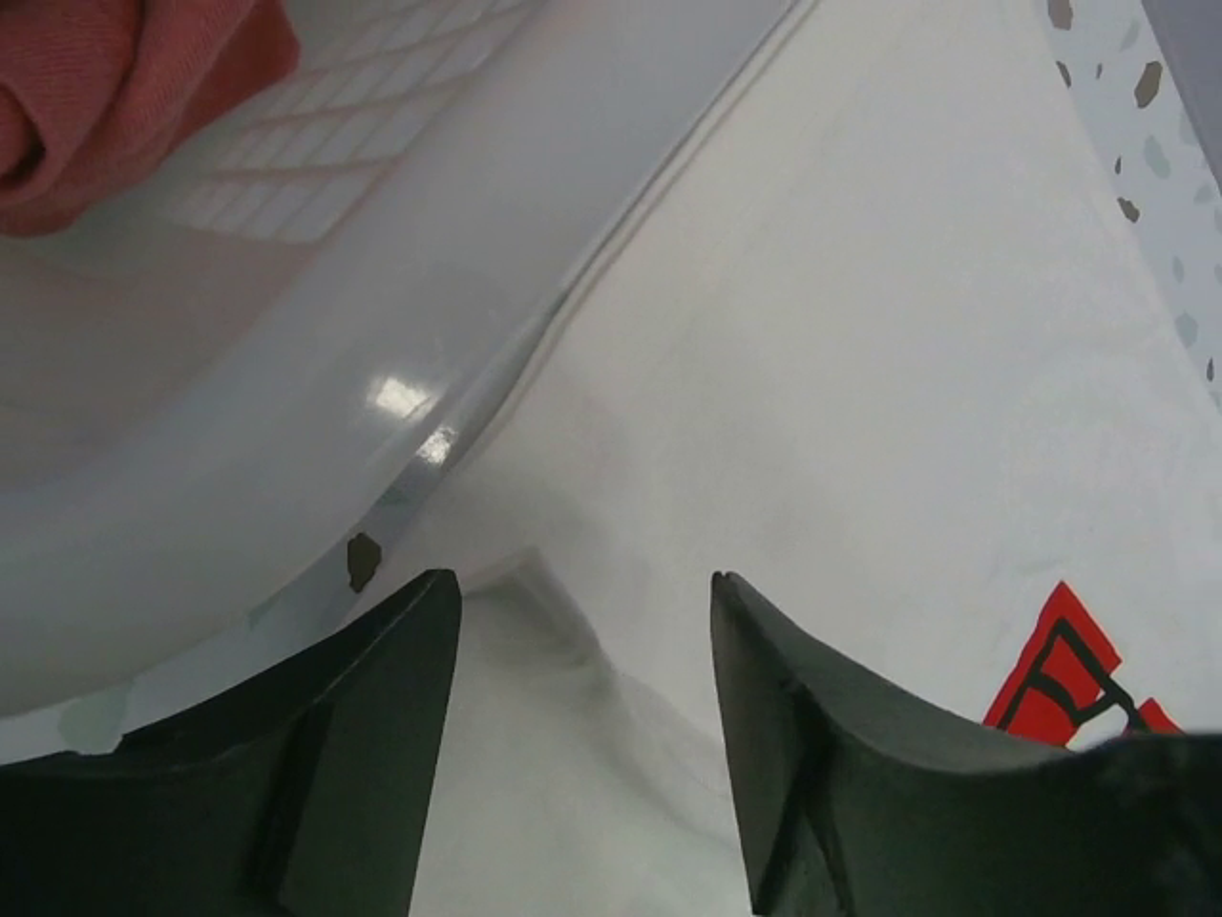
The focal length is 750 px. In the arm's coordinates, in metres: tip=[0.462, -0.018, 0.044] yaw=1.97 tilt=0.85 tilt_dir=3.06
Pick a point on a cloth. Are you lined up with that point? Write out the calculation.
Cloth: at (107, 81)
Where the gripper would land if lowered vertically: (523, 554)
Offset right in the image ≈ -0.073 m
Offset up in the image ≈ 0.077 m
Image right, in the arm's axes = (cos(yaw), sin(yaw)) = (cos(1.97), sin(1.97)) = (-0.389, 0.921)
Image up, in the arm's axes = (-sin(yaw), cos(yaw)) = (-0.921, -0.389)
Move = offset right × image right + offset up × image up = -0.073 × (-0.389, 0.921) + 0.077 × (-0.921, -0.389) = (-0.043, -0.097) m
New position = tip + move = (0.462, -0.018) + (-0.043, -0.097) = (0.419, -0.115) m
Distance to move = √((-0.043)² + (-0.097)²) = 0.106 m
Lined up (within 0.02 m)? 0.106 ≥ 0.02, so no
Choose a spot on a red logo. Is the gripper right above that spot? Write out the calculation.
Red logo: at (1058, 688)
Where the gripper would land if lowered vertically: (523, 554)
Offset right in the image ≈ 0.229 m
Offset up in the image ≈ -0.080 m
Image right, in the arm's axes = (cos(yaw), sin(yaw)) = (cos(1.97), sin(1.97)) = (-0.389, 0.921)
Image up, in the arm's axes = (-sin(yaw), cos(yaw)) = (-0.921, -0.389)
Move = offset right × image right + offset up × image up = 0.229 × (-0.389, 0.921) + (-0.080) × (-0.921, -0.389) = (-0.015, 0.242) m
New position = tip + move = (0.462, -0.018) + (-0.015, 0.242) = (0.447, 0.224) m
Distance to move = √((-0.015)² + 0.242²) = 0.242 m
Lined up (within 0.02 m)? 0.242 ≥ 0.02, so no
